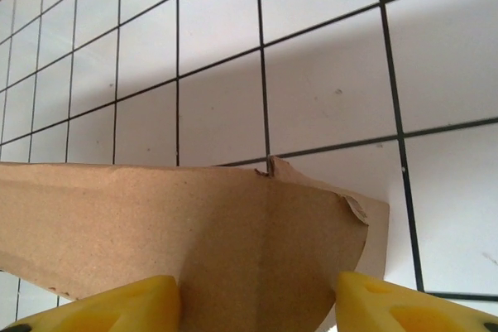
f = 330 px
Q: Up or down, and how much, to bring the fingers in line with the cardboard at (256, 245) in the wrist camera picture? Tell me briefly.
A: 1.9 cm up relative to the gripper axis.
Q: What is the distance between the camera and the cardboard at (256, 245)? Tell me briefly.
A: 8.2 cm.
